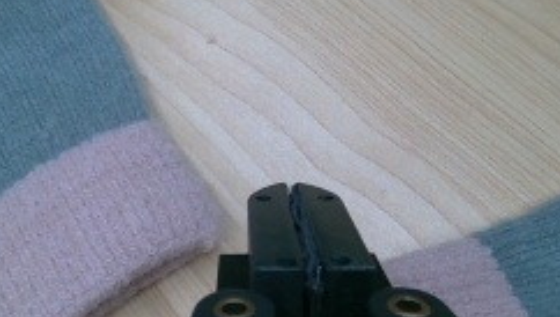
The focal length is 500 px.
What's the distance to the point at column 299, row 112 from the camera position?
0.19 m
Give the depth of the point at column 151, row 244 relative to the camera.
0.15 m
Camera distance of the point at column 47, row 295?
0.14 m
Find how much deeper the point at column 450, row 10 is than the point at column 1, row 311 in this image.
0.09 m
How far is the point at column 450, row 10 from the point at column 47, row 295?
0.19 m
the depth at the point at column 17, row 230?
0.15 m
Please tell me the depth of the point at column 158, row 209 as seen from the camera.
0.15 m
